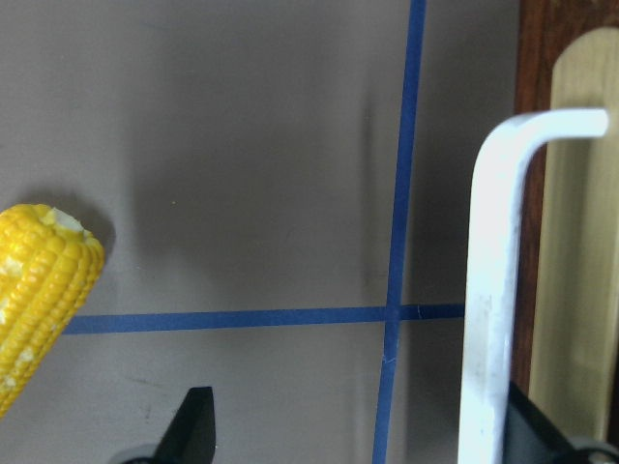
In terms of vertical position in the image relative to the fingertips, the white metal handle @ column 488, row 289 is further up.
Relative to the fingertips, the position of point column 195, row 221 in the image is higher.
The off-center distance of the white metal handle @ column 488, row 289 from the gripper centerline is 4cm right.
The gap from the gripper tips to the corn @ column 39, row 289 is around 13cm.
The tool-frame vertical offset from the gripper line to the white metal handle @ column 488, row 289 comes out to 5cm up.
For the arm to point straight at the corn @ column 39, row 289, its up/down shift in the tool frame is 3cm up.
